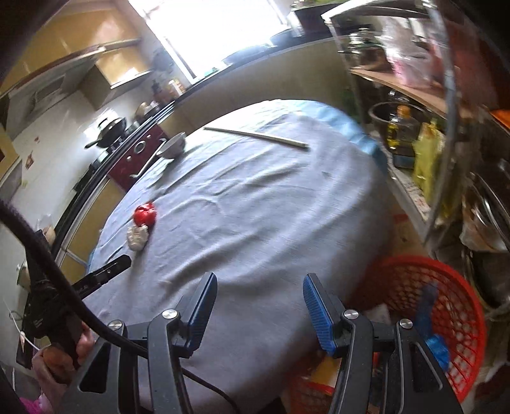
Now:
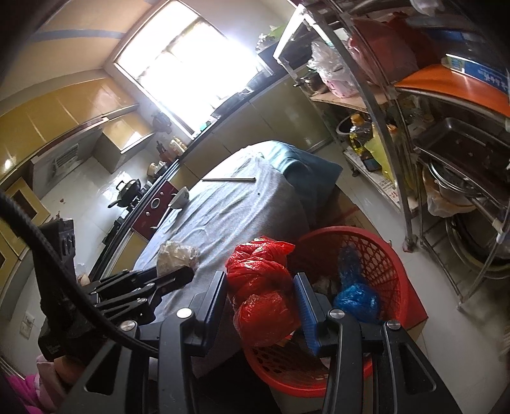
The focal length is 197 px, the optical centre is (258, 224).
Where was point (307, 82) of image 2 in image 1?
[355, 52]
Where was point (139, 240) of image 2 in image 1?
[115, 190]
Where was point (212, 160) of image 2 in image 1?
[213, 108]
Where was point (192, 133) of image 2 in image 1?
[194, 77]
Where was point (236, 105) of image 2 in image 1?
[253, 56]
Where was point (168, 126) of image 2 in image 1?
[169, 66]
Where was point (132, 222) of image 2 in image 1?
[109, 167]
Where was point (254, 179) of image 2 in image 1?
[305, 146]
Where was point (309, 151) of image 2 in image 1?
hidden
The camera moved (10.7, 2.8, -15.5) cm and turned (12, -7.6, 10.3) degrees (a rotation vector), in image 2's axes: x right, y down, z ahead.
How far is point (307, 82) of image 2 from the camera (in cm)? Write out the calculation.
Match in image 1: (355, 52)
Lens distortion: too large to triangulate
Estimated depth ≈ 72.2 cm
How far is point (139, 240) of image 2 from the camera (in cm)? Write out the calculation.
Match in image 1: (115, 190)
Lens distortion: too large to triangulate
Estimated depth ≈ 100.1 cm
